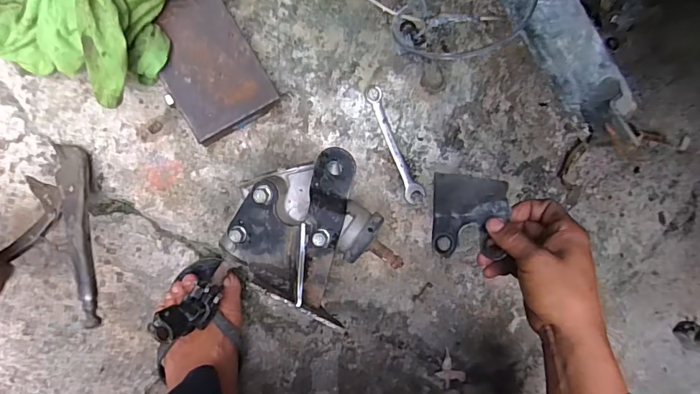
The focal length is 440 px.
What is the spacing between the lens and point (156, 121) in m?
0.55

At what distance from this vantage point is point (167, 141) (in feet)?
1.80

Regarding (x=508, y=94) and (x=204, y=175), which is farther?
(x=508, y=94)

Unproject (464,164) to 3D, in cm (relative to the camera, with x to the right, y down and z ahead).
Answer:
(16.0, -4.6, 60.9)

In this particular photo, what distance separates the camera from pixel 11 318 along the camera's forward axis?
56.7 centimetres

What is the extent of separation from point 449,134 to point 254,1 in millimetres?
317

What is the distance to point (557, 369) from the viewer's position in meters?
0.37

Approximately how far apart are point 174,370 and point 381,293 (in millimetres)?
280

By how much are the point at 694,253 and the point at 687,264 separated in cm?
2.1

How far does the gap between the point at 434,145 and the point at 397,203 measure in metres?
0.10

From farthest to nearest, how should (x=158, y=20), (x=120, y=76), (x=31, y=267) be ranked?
(x=31, y=267) > (x=158, y=20) > (x=120, y=76)

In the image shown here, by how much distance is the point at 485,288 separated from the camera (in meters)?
0.61

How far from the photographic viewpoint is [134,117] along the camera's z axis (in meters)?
0.54

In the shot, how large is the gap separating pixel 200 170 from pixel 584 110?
0.43 m

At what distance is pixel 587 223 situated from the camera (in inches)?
24.67

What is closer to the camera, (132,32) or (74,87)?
(132,32)

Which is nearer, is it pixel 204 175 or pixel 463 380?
pixel 204 175

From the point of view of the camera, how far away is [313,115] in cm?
57.9

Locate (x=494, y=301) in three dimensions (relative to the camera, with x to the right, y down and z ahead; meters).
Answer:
(0.201, 0.146, 0.607)

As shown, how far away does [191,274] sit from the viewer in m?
0.55

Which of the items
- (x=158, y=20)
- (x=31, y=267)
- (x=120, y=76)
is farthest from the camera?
(x=31, y=267)

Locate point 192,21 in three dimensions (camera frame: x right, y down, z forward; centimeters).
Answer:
(-18.4, -20.5, 50.9)

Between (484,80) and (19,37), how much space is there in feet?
1.88
